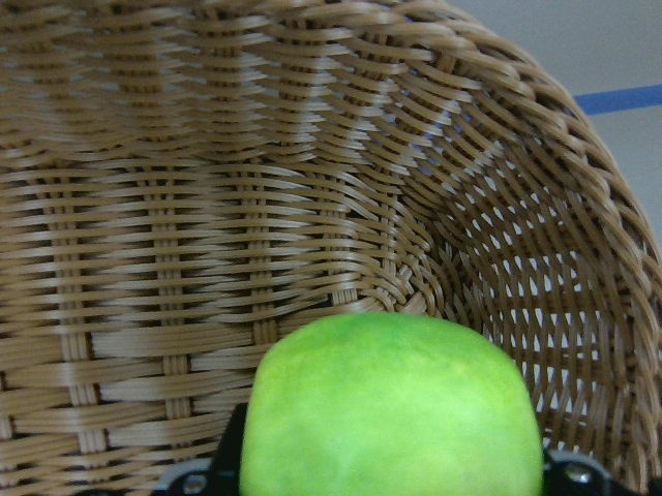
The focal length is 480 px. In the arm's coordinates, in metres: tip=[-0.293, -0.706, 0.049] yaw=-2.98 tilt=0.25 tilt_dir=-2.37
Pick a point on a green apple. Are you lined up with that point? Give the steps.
Green apple: at (370, 403)
Going straight down, the gripper lands at: (345, 393)
Gap right in the picture ~ -0.013 m, ignoring height (the point only appears right of the landing spot because of the viewpoint)
Gap up in the picture ~ 0.020 m, ignoring height (the point only appears below the landing spot because of the viewpoint)
Picture right, in the arm's axes = (cos(yaw), sin(yaw)) = (cos(-2.98), sin(-2.98)) = (-0.987, -0.161)
Picture up, in the arm's axes = (-sin(yaw), cos(yaw)) = (0.161, -0.987)
Move = gap right * picture right + gap up * picture up = -0.013 * (-0.987, -0.161) + 0.020 * (0.161, -0.987) = (0.016, -0.018) m
Goal = tip + move = (-0.293, -0.706) + (0.016, -0.018) = (-0.277, -0.724) m
Distance to move = sqrt(0.016**2 + (-0.018)**2) = 0.024 m
Lined up (within 0.02 m)? 0.024 >= 0.02, so no
